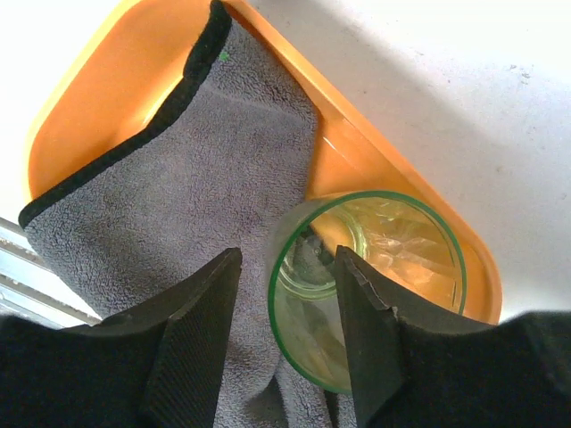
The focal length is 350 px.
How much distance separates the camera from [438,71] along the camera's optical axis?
208 millimetres

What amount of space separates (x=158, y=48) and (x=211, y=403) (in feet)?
0.604

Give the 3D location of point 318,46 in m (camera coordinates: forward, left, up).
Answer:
(0.215, -0.019, 0.105)

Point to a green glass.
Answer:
[403,241]

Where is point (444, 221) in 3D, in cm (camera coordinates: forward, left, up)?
(17.5, -7.9, -0.3)

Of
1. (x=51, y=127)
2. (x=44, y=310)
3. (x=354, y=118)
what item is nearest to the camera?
(x=354, y=118)

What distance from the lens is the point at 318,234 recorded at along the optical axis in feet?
0.759

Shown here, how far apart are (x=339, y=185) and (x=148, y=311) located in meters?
0.161

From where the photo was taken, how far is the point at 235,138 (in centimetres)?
21.0

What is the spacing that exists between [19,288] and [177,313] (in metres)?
0.273

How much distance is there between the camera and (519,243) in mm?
217

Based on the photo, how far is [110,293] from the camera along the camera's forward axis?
19.0cm

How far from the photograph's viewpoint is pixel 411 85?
21.1 centimetres

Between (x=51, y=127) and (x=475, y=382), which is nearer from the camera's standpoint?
(x=475, y=382)

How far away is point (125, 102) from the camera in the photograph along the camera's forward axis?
0.213 meters

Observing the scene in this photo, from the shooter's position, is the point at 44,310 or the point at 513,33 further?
the point at 44,310

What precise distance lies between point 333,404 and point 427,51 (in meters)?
0.221

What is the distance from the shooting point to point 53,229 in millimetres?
184
